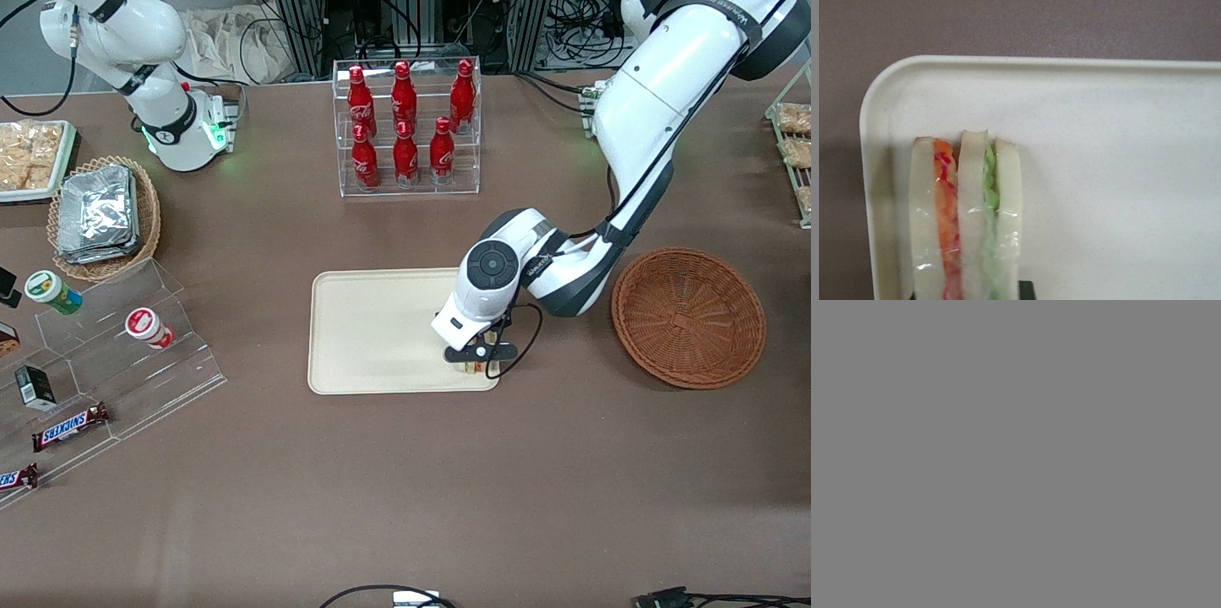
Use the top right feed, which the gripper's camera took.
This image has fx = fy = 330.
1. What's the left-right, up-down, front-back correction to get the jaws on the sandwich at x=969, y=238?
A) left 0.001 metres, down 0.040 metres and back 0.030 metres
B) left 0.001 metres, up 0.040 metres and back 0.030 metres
B) left 0.001 metres, up 0.040 metres and back 0.030 metres
